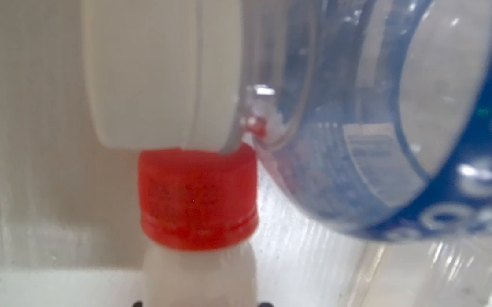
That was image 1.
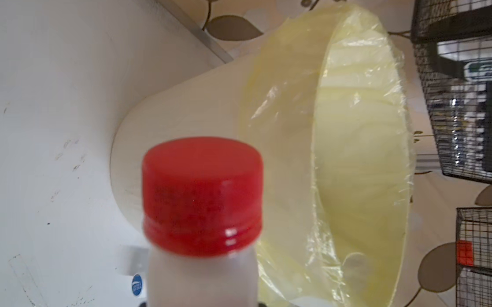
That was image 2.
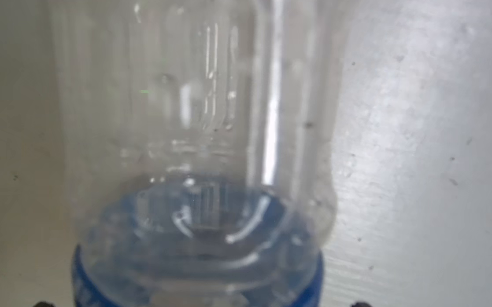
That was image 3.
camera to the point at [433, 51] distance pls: That's 3.8 in.
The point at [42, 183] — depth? Looks like 4.2 in.
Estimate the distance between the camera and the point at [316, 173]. The point at [316, 173] sits about 4.3 in away.
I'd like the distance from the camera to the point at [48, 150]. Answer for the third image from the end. Its depth is about 3.0 in.
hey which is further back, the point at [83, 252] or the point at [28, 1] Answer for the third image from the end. Probably the point at [83, 252].
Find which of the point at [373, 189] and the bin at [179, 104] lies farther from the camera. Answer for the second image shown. Looks like the point at [373, 189].
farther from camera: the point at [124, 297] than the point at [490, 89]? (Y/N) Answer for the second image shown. Y
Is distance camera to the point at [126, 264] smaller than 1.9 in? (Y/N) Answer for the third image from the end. N
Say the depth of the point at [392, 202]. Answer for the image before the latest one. I'd say 15.3 in.
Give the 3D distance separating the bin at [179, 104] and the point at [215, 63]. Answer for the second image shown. Roughly 10.7 in in a straight line.
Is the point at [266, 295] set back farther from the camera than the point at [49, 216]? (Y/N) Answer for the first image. Y
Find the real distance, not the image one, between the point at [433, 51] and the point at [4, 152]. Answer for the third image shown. approx 5.9 in
